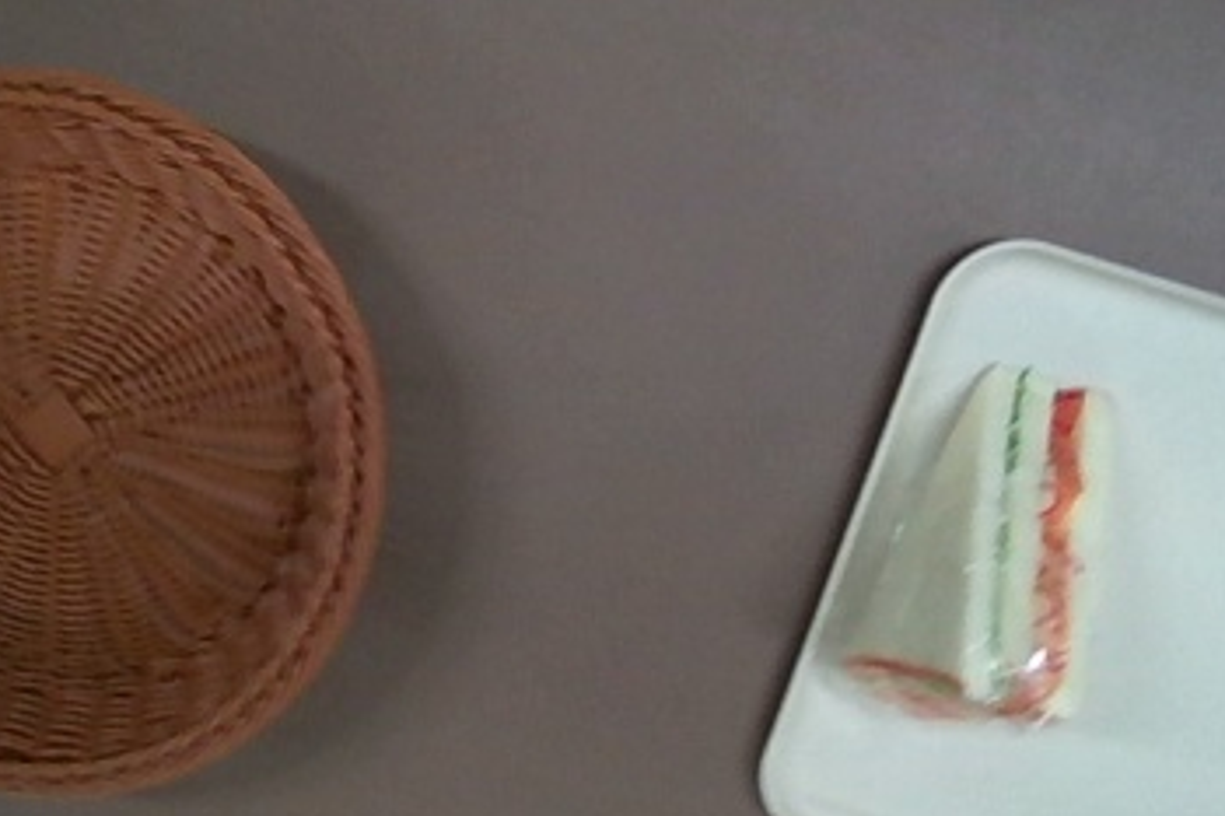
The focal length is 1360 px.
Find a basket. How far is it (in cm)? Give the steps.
Location: (40, 408)
Edge pixels: (35, 75), (35, 793)
Span in pixels = 793 - 75 = 718 px
True span ≈ 29.2 cm
Distance = focal length * true span / span in pixels = 1360 * 29.2 / 718 = 55.3 cm
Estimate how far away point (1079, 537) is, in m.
0.540
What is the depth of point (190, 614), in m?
0.585
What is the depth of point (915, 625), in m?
0.549
